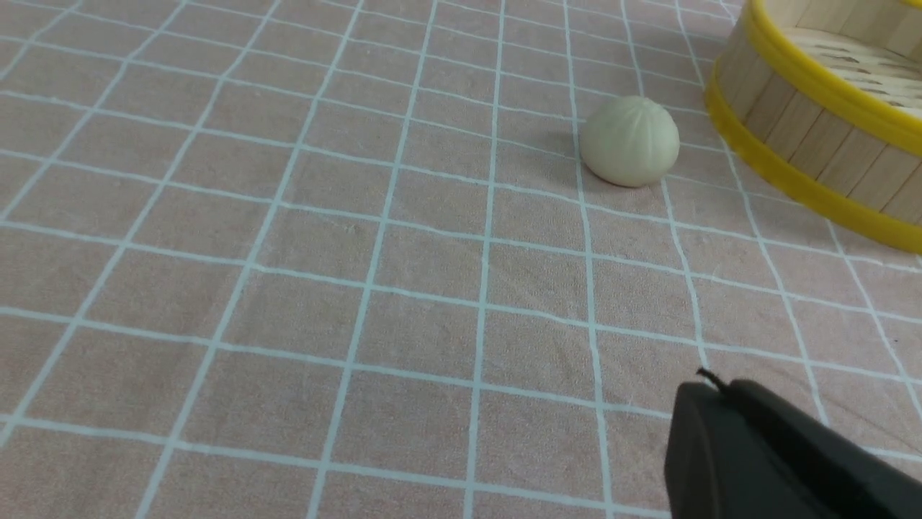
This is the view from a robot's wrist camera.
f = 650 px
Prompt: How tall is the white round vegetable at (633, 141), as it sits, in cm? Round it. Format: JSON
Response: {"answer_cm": 4}

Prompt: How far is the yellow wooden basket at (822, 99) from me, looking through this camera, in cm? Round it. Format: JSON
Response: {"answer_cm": 34}

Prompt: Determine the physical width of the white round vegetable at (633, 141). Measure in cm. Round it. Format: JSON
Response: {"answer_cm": 5}

